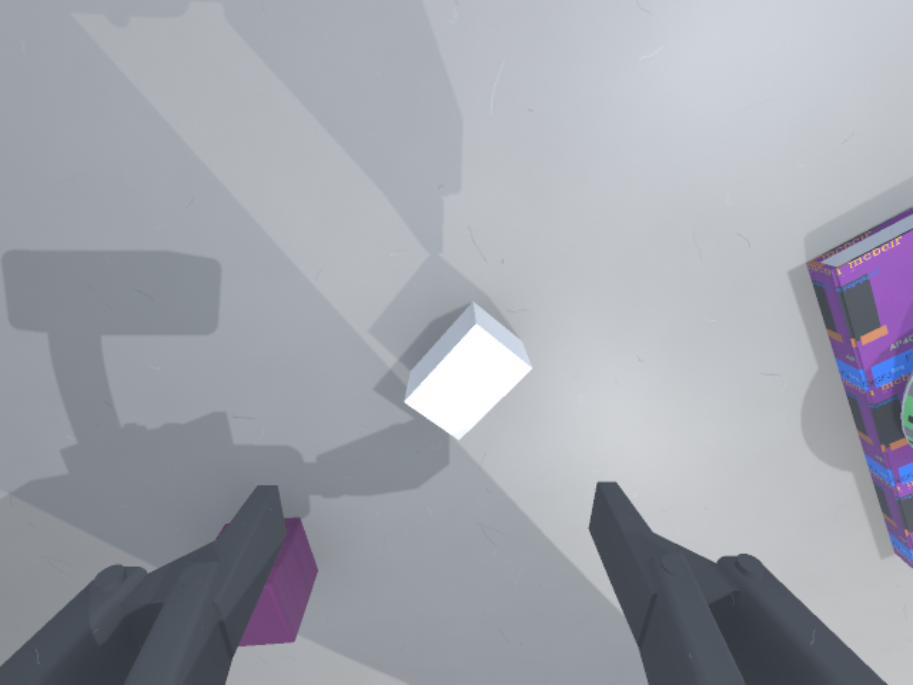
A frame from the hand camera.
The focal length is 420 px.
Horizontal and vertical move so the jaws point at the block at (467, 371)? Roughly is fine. Right: 10 millimetres and up: 14 millimetres.
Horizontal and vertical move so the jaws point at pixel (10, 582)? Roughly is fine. Left: 233 millimetres and down: 126 millimetres.
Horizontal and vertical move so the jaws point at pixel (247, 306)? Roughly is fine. Left: 75 millimetres and up: 30 millimetres.
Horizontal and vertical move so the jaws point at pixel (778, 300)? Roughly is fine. Right: 133 millimetres and up: 32 millimetres.
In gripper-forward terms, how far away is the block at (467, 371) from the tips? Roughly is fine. 50 millimetres.
